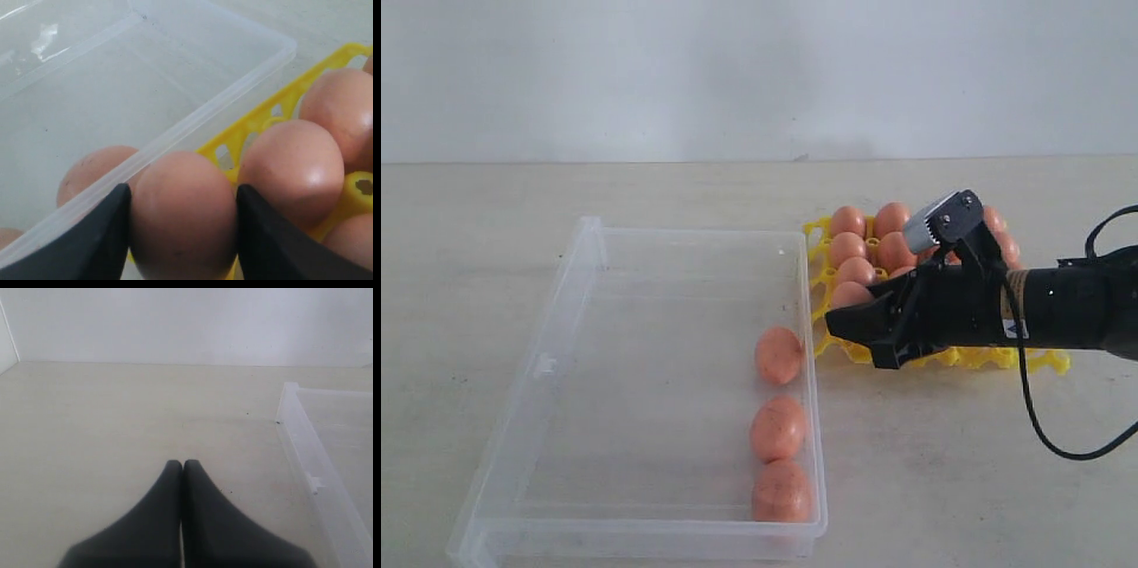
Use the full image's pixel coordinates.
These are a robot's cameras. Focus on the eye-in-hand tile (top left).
i need the depth for the yellow tray at (x=262, y=116)
Reply in plain English. About 17.4 cm from the camera.
Compared with the spot at (x=315, y=38), is the spot at (x=156, y=25) farther from the camera? Yes or no? Yes.
How far off is the spot at (x=258, y=222) from whoever took this picture? Reply in plain English. Roughly 8.8 cm from the viewpoint.
Depth estimate for the spot at (x=86, y=137), please. Reply in plain English. Around 23.7 cm.
I'd like the distance from the camera to the spot at (x=211, y=10). Reply in plain English. It's 21.0 cm away.
